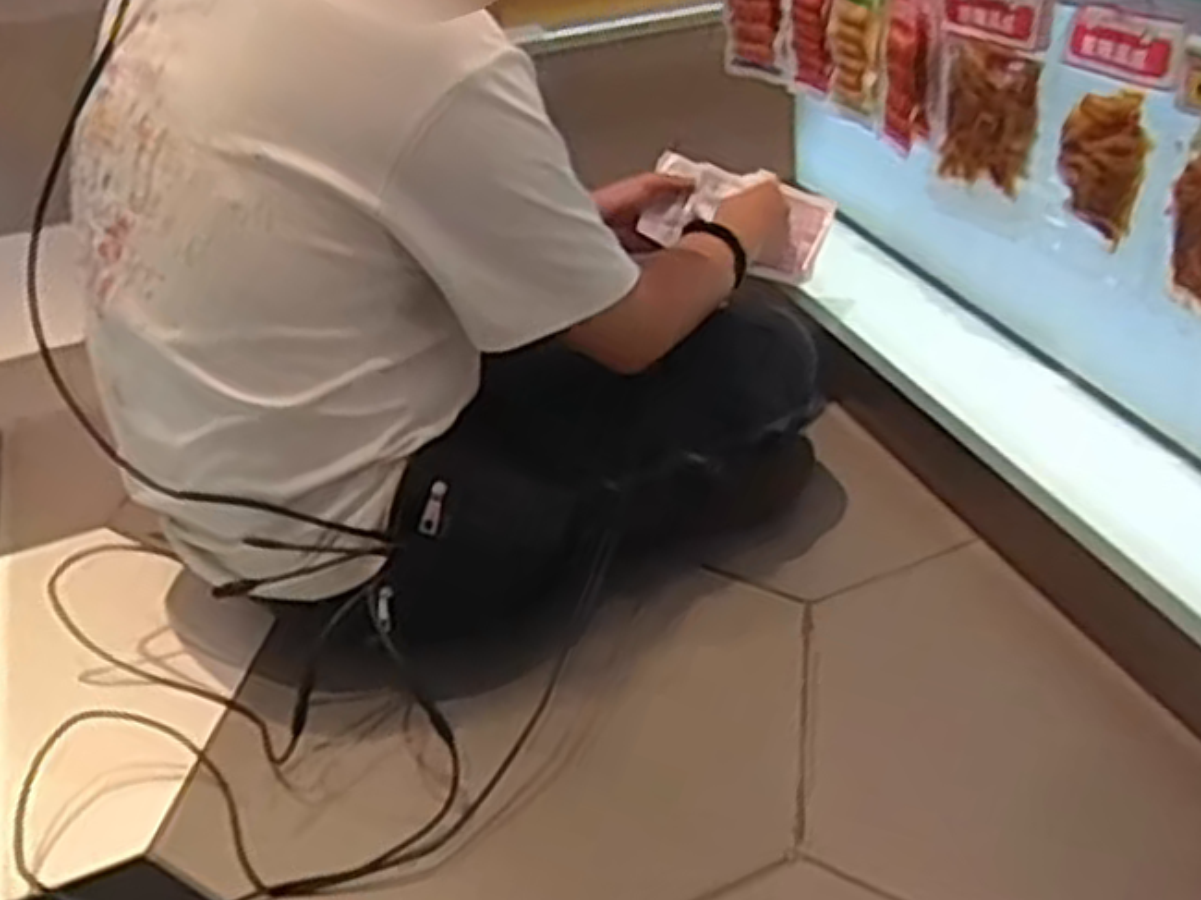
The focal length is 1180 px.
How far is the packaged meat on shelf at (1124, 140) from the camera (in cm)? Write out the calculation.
Edge pixels: (1174, 19), (1107, 251)
Physical span ≈ 21.8 cm
Span in the image = sqrt((1174 - 1107)^2 + (251 - 19)^2) = 241 px
Depth = focal length * physical span / span in the image = 1180 * 21.8 / 241 = 106.7 cm
